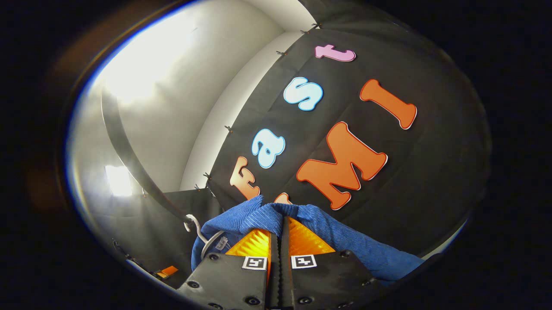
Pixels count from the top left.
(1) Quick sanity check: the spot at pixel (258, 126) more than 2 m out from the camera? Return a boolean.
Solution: False
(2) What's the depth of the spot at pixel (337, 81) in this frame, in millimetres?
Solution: 607 mm.
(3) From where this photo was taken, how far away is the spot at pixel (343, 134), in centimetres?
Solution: 60.1 cm.
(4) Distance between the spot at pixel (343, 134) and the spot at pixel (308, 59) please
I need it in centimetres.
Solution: 66.9 cm.
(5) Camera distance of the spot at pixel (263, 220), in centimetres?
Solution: 11.7 cm.
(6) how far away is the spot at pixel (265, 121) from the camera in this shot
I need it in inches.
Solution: 35.7 in.
